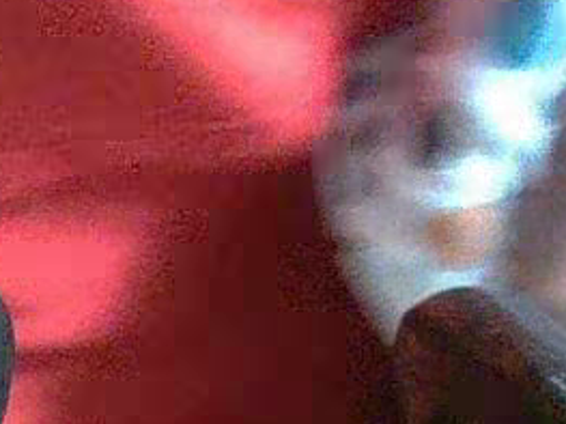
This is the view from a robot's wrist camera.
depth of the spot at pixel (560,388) About 7.6 cm.
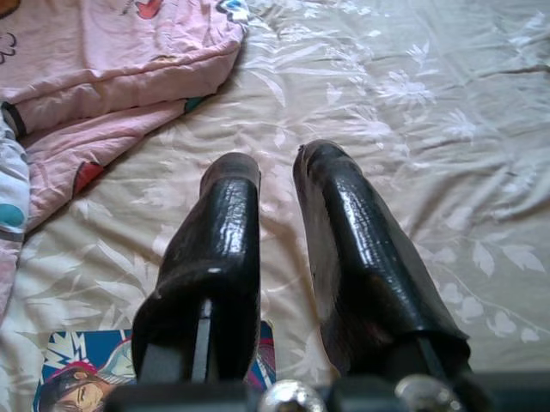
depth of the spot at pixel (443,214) About 40.6 cm.
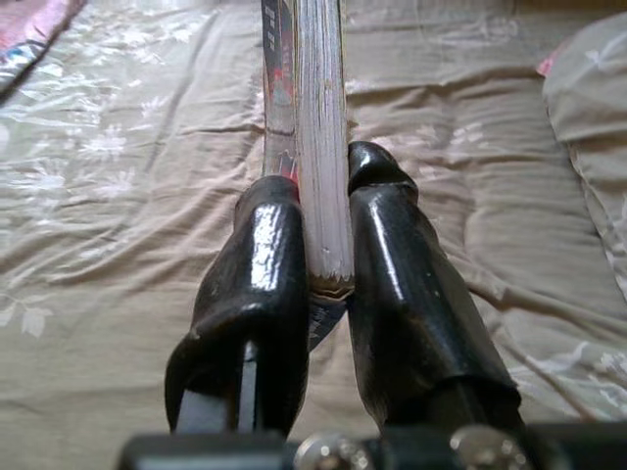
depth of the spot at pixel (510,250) About 42.4 cm.
